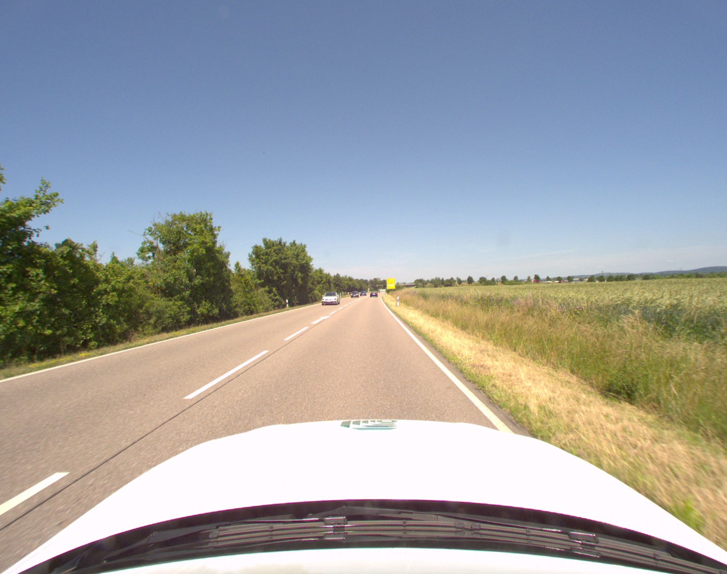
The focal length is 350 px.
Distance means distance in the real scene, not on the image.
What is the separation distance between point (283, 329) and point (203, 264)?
7373 mm

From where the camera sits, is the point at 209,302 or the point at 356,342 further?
the point at 209,302

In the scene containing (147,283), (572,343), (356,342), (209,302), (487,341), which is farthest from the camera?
(209,302)

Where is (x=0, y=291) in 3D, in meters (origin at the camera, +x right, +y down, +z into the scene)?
(-9.19, 0.11, 8.80)

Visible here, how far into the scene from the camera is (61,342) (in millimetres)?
10208

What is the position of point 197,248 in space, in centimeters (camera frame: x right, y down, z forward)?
(-863, -196, 1804)

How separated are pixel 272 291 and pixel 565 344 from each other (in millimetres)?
28059

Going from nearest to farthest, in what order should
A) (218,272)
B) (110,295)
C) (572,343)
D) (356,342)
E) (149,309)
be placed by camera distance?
(572,343)
(356,342)
(110,295)
(149,309)
(218,272)

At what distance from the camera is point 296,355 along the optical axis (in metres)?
8.20

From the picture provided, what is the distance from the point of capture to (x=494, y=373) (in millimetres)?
5824

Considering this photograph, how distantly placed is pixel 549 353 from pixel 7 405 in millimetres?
9578

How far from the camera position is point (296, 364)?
727 centimetres

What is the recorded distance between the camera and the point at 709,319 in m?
7.36

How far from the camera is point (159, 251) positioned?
59.5 feet

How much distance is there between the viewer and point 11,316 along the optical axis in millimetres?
8629

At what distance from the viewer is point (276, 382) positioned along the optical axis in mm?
5818

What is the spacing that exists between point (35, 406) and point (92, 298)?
8360 millimetres

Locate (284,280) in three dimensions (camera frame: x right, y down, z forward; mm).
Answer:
(-7854, -592, 34563)

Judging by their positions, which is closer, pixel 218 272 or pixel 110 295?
pixel 110 295

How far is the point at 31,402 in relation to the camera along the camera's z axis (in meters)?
4.97

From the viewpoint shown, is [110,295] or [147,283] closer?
[110,295]

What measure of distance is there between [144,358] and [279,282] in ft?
83.2

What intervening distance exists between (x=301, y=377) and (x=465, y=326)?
9.57 metres
